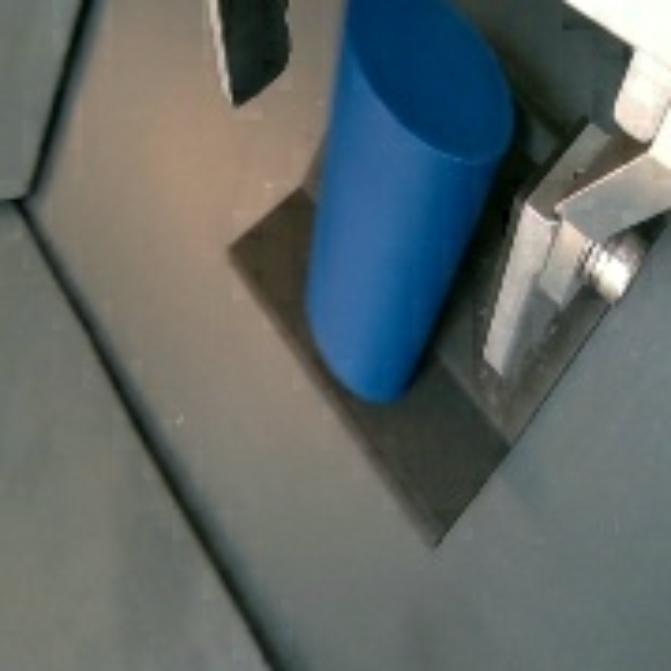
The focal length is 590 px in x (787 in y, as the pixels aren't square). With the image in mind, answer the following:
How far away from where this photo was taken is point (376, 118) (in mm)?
137

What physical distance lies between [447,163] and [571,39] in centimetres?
9.6

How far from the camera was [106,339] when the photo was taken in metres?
0.351

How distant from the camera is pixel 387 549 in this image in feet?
0.839

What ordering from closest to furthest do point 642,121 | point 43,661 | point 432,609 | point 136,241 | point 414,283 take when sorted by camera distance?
point 642,121, point 414,283, point 432,609, point 43,661, point 136,241

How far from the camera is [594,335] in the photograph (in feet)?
0.658

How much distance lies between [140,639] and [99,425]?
0.091 metres

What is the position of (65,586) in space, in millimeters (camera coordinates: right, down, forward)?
(-138, 96, 303)

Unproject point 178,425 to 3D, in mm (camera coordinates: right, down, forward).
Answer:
(-86, 37, 323)

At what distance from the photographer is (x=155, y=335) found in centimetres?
32.6

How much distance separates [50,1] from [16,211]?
11.2 centimetres

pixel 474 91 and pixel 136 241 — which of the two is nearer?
pixel 474 91

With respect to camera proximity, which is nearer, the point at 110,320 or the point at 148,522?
the point at 148,522

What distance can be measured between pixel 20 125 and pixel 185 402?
17.2 cm

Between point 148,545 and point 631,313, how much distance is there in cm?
24.4

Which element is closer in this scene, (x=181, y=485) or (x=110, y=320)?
(x=181, y=485)

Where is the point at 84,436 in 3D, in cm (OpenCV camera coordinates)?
(-14.0, 4.2, 33.0)

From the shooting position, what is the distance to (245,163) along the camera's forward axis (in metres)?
0.278

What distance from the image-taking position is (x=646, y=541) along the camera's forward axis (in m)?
0.198

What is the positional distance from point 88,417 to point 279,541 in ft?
0.418

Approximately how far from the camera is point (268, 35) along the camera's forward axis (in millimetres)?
157

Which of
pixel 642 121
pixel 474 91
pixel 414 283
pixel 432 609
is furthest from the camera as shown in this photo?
pixel 432 609

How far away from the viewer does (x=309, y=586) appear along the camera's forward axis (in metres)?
0.282
